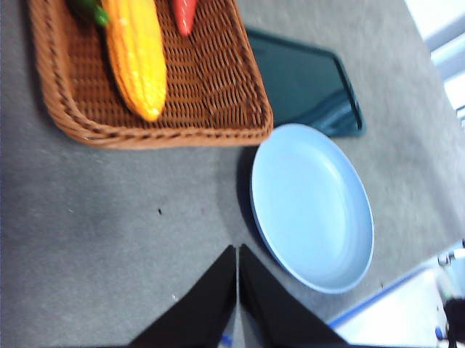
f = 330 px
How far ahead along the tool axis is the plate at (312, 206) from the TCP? 10.7 inches.
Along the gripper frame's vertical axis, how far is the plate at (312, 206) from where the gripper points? Down: 4.5 inches.
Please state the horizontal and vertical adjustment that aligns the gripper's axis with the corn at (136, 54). Left: 3.3 inches, up: 2.7 inches.
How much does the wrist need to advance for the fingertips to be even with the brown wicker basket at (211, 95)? 10.0 inches.
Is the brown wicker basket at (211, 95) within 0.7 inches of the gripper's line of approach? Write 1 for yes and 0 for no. 0
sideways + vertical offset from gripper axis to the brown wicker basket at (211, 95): Left: 1.1 inches, up: 1.1 inches.
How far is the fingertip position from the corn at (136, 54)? 8.3 inches.
